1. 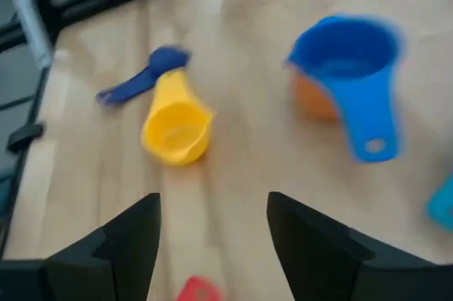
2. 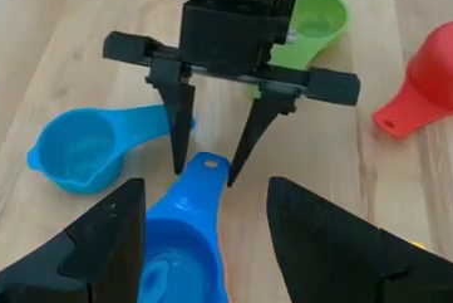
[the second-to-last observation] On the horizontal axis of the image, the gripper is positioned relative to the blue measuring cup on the left.
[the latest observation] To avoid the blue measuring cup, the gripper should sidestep right.
